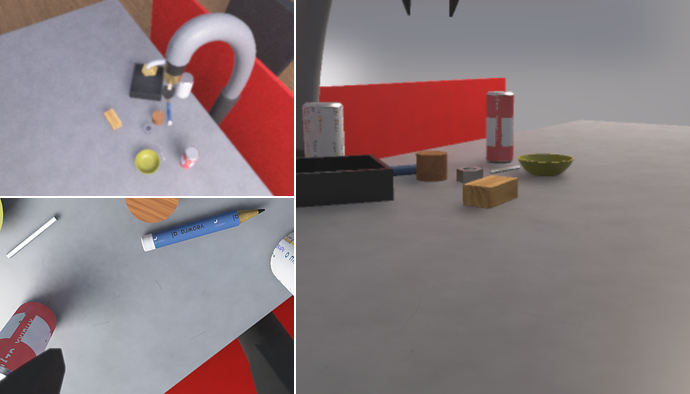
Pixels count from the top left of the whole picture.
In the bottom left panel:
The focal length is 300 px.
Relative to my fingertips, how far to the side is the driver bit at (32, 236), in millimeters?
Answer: Looks like 136 millimeters to the left.
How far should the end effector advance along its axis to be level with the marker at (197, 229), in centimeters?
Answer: About 24.7 centimeters.
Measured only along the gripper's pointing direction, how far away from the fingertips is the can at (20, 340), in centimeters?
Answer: Around 17.3 centimeters forward.
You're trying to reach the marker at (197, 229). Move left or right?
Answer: I'm going with right.
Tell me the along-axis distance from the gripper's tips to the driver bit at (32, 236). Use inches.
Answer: 10.0 inches in the pointing direction.
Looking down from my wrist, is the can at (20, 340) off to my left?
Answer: yep
